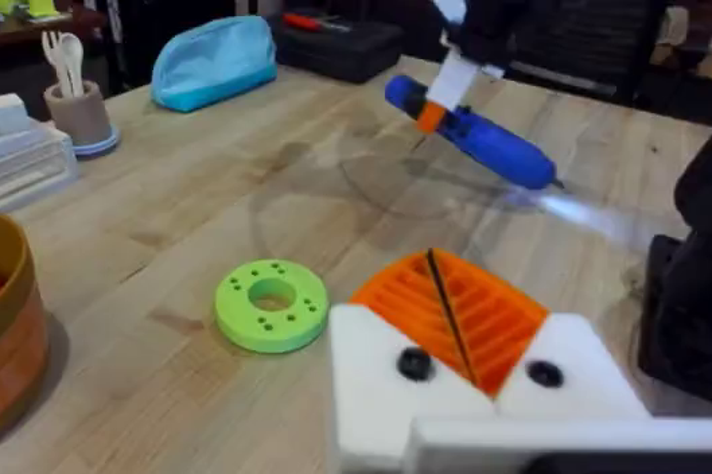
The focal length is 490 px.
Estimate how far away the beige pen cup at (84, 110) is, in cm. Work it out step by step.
Real size ≈ 5.8 cm
Edge pixels: (53, 121), (104, 104)
Size in pixels = √((104 − 53)² + (121 − 104)²) = 54 px
Distance from the camera = focal length × real size / size in pixels = 490 × 5.8 / 54 = 52.6 cm
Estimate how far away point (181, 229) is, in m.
0.47
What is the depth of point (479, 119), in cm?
52.9
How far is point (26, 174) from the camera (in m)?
0.49
